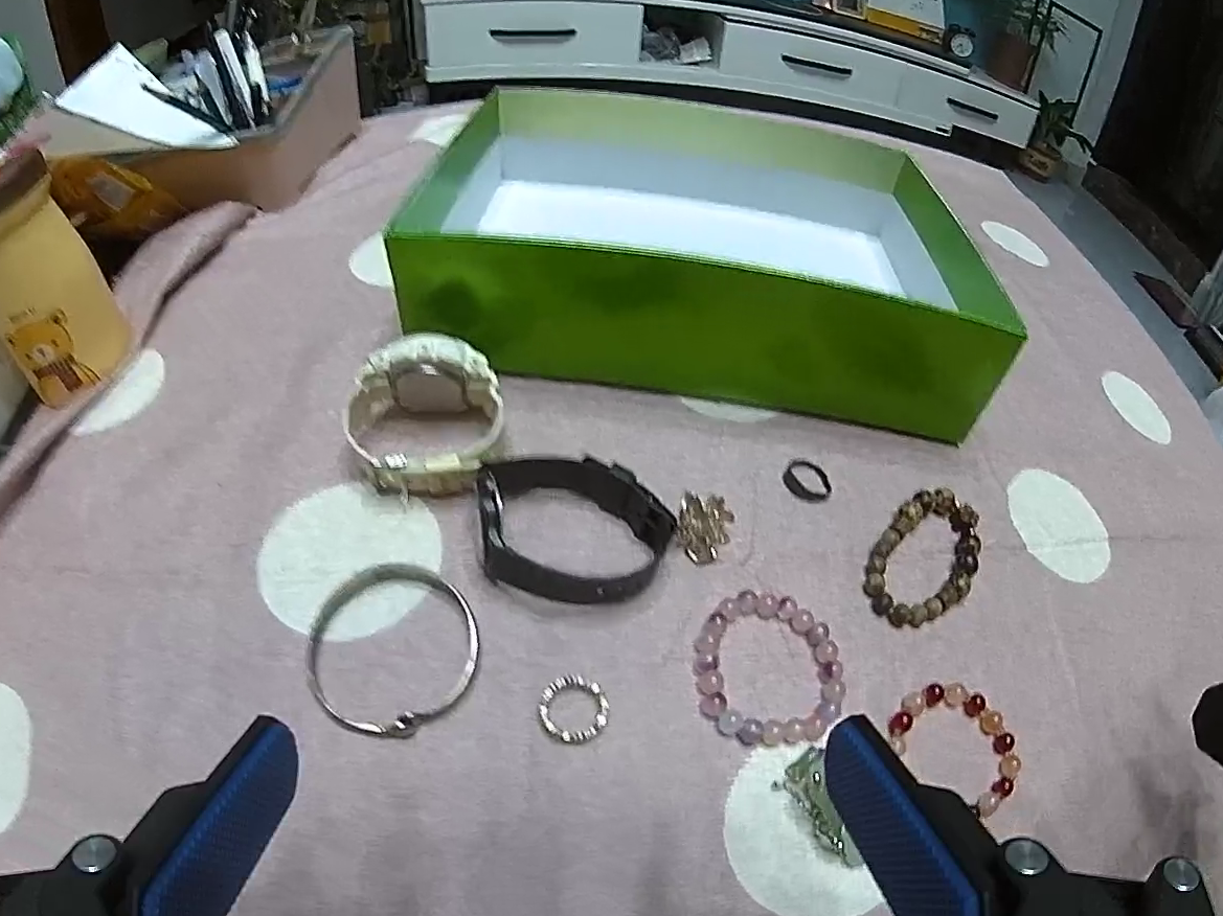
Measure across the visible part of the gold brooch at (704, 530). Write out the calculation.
Physical span: about 2.6 cm
Opposite edges: (703, 565), (707, 496)
Span in pixels = sqrt((707 - 703)^2 + (565 - 496)^2) = 69 px
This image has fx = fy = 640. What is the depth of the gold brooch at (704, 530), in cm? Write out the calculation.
Depth = focal length * physical span / span in pixels = 640 * 2.6 / 69 = 24.1 cm
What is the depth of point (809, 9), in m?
1.348
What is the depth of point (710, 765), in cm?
19.4
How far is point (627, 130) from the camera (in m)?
0.356
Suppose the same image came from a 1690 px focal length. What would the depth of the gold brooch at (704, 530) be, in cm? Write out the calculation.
Depth = focal length * physical span / span in pixels = 1690 * 2.6 / 69 = 63.7 cm
